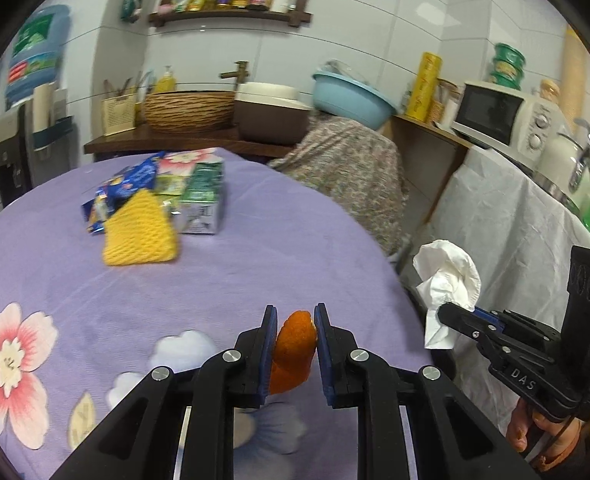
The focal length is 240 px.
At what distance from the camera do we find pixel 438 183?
905 mm

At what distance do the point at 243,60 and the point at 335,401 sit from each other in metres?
1.20

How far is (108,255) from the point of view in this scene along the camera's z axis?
191 millimetres

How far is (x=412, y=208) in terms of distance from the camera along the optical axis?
1.10 meters

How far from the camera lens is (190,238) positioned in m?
0.26

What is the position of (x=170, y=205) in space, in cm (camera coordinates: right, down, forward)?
(-16.8, -4.8, 28.8)

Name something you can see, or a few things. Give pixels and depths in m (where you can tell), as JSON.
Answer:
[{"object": "blue wrapper", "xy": [130, 185], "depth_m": 0.246}, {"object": "purple flowered tablecloth", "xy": [238, 270], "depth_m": 0.233}, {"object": "tissue", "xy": [447, 282], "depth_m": 0.151}, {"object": "yellow foam net", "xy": [141, 232]}, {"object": "green carton", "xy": [203, 201], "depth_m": 0.239}, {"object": "white-draped counter", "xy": [507, 232]}]

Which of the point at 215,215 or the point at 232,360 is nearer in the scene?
the point at 232,360

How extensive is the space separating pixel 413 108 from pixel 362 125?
0.41m

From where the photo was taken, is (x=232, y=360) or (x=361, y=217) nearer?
(x=232, y=360)

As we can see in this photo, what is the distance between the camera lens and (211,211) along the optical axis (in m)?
0.25

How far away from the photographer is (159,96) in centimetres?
55.8

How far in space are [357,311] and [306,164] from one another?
1.887 ft

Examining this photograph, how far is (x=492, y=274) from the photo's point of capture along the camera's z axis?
42.4 centimetres

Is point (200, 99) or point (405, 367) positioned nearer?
point (405, 367)

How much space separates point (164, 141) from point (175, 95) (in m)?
0.15

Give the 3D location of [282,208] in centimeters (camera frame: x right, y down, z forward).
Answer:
(-1.8, -4.5, 33.2)

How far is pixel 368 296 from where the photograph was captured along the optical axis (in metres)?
0.24
